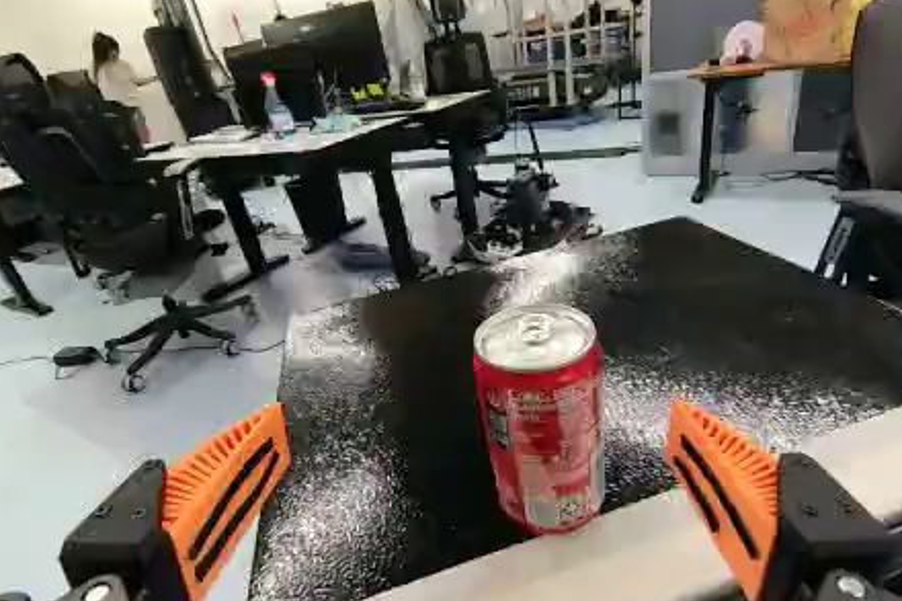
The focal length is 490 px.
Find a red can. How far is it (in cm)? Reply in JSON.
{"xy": [536, 351], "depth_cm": 20.7}
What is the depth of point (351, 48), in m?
2.106
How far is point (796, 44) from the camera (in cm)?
231.4
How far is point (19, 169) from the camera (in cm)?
154.4
